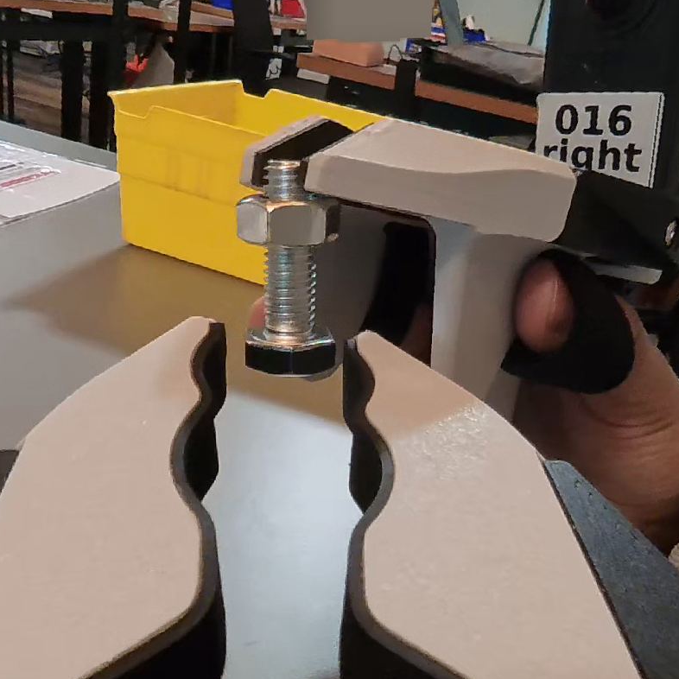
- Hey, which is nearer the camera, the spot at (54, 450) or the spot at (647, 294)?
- The spot at (54, 450).
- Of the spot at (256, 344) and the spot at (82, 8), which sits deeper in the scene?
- The spot at (82, 8).
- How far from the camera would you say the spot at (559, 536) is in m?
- ~0.082m.
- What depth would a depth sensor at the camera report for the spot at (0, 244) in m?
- ~0.469m.
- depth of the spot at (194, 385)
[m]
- ~0.106m.
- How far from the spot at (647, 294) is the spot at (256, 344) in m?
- ~2.535m.
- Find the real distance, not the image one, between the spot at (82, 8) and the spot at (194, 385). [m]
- ~2.756m.
